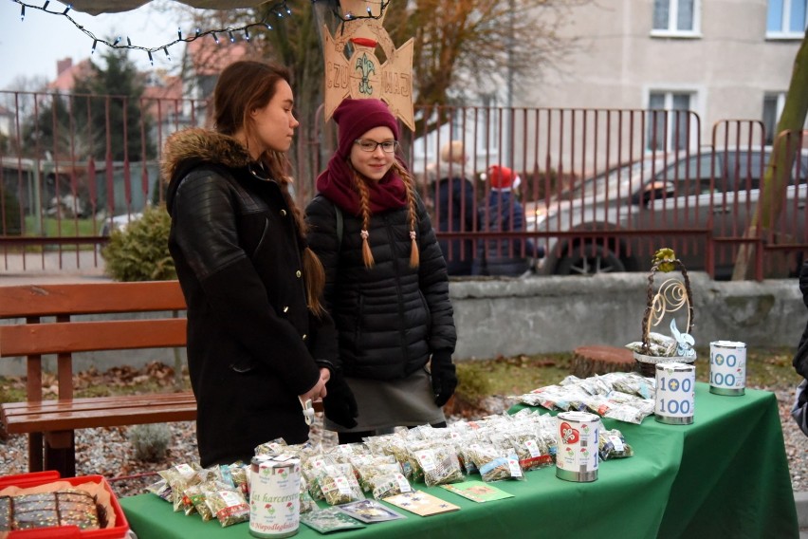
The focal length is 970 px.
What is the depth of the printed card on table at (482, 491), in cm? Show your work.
Edges: (442, 486), (513, 496)
Physical size ≈ 18.4 cm
Apparent size = √((513 - 442)² + (496 - 486)²) = 72 px
Distance from the camera = focal length × physical size / apparent size = 970 × 18.4 / 72 = 247.9 cm
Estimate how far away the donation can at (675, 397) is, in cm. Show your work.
Edges: (675, 362), (674, 424)
Physical size ≈ 20.7 cm
Apparent size = √((675 - 674)² + (424 - 362)²) = 62 px
Distance from the camera = focal length × physical size / apparent size = 970 × 20.7 / 62 = 323.9 cm
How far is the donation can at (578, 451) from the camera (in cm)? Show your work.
Edges: (579, 411), (577, 482)
Physical size ≈ 19.2 cm
Apparent size = √((579 - 577)² + (482 - 411)²) = 71 px
Distance from the camera = focal length × physical size / apparent size = 970 × 19.2 / 71 = 262.3 cm
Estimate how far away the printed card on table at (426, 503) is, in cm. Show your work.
Edges: (382, 499), (460, 508)
Physical size ≈ 19.1 cm
Apparent size = √((460 - 382)² + (508 - 499)²) = 79 px
Distance from the camera = focal length × physical size / apparent size = 970 × 19.1 / 79 = 234.5 cm
